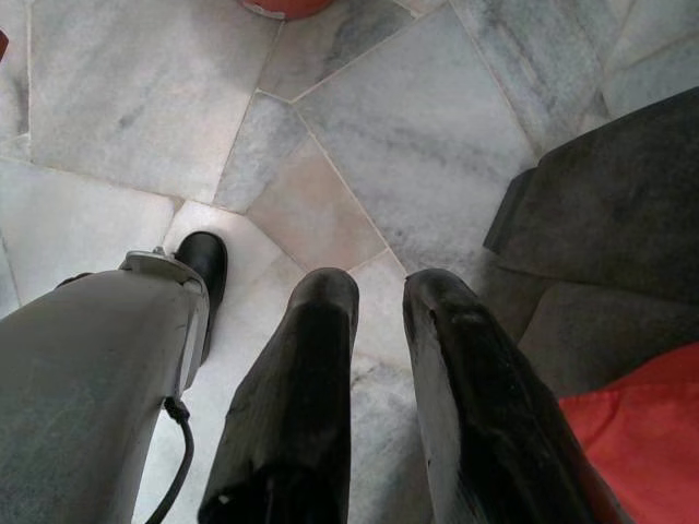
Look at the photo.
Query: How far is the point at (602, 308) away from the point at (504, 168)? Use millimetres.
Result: 362 millimetres
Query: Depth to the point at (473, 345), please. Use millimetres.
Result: 67 millimetres
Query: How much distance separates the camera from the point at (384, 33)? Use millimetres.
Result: 638 millimetres
